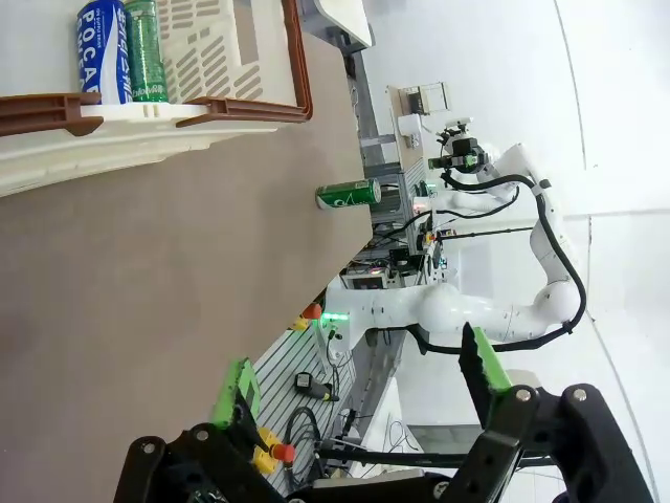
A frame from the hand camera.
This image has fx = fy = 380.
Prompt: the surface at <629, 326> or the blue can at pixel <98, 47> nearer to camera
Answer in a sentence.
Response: Between the surface at <629, 326> and the blue can at pixel <98, 47>, the one more in the foreground is the blue can at pixel <98, 47>.

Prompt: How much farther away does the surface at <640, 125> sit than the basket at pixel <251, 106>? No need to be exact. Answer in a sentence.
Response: The surface at <640, 125> is more remote from the camera than the basket at pixel <251, 106> by 281 cm.

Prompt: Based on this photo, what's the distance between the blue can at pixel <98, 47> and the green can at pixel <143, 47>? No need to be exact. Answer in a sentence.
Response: From the blue can at pixel <98, 47> to the green can at pixel <143, 47> it is 6 cm.

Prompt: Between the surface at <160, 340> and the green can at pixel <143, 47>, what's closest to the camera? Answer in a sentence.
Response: In the depth comparison of the surface at <160, 340> and the green can at pixel <143, 47>, the closer one is the green can at pixel <143, 47>.

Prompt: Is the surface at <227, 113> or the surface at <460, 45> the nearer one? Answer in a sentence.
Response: Between the surface at <460, 45> and the surface at <227, 113>, the nearer to the camera turns out to be the surface at <227, 113>.

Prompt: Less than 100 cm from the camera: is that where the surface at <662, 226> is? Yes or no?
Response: no

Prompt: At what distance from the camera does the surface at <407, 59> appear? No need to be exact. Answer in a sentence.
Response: The distance between the lens and the surface at <407, 59> is 393 cm.

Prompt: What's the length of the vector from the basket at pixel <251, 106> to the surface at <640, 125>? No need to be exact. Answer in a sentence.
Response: A string stretched from the basket at pixel <251, 106> to the surface at <640, 125> would measure 464 cm.

